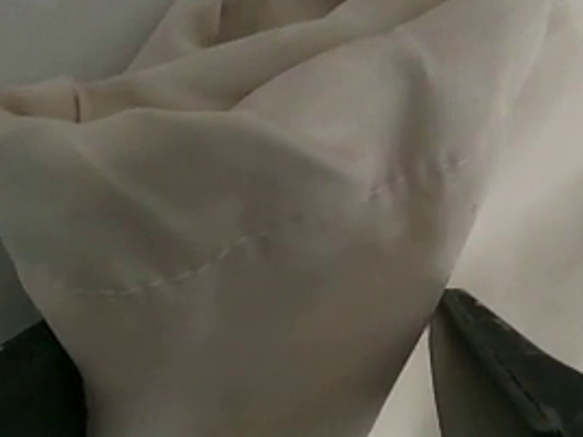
far object the spot at (319, 151) vs the spot at (560, 145):
The spot at (560, 145)
the spot at (68, 119) depth:
12.4 centimetres
lens-to-spot at (306, 287) distance:
12.4 centimetres
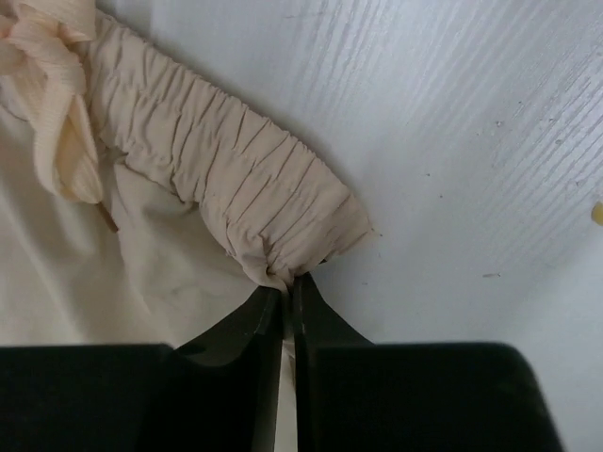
far object the spot at (356, 123) vs the spot at (511, 43):
The spot at (356, 123)
the spot at (103, 61) depth:
12.5 centimetres
lens-to-spot at (371, 327) distance:
16.0 centimetres
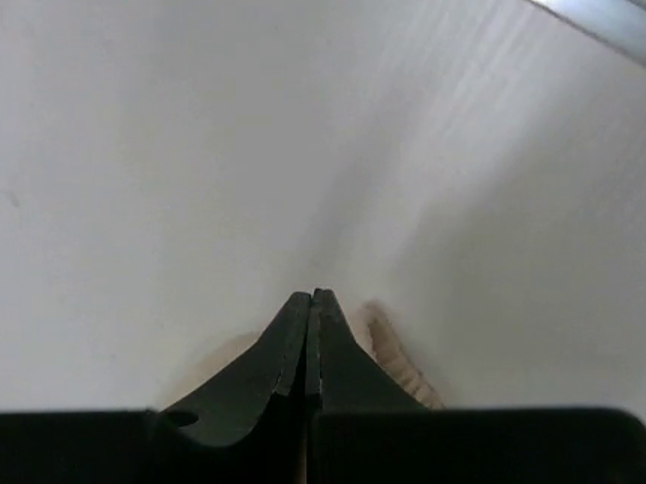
far object the spot at (74, 355) vs the spot at (314, 338):
The spot at (74, 355)
the spot at (631, 391) depth:
20.4 centimetres
lens-to-spot at (262, 105) distance:
22.6 centimetres
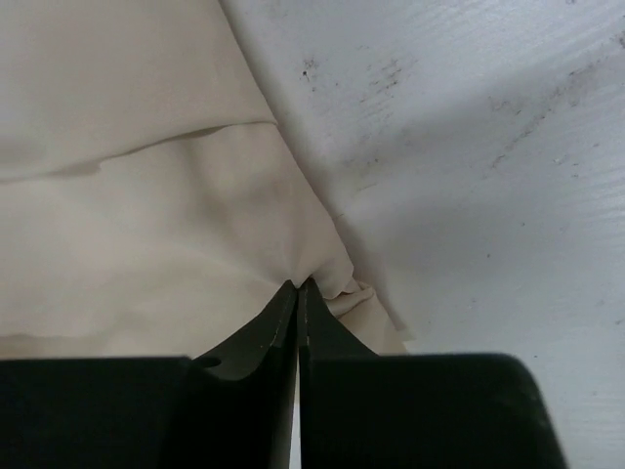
far object the spot at (194, 258) vs the spot at (339, 72):
The spot at (194, 258)
the spot at (345, 44) depth:
13.5 centimetres
lens-to-spot at (529, 295) distance:
14.4 centimetres
